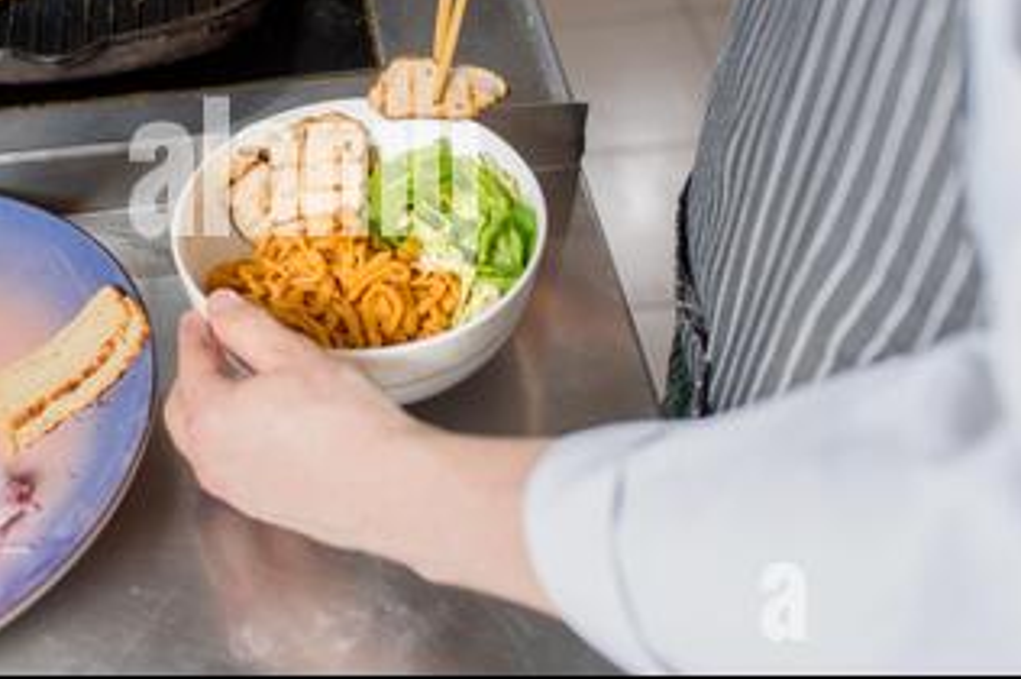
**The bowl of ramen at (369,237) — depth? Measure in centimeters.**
About 91.1 centimeters from the camera.

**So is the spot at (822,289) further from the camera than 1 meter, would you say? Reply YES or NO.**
NO

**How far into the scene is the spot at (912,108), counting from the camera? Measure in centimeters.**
About 71.5 centimeters.

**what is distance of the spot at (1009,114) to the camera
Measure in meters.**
About 0.636 meters.

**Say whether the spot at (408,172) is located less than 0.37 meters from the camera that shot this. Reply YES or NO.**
NO

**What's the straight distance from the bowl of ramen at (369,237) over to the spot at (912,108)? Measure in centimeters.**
Looks like 28.8 centimeters.

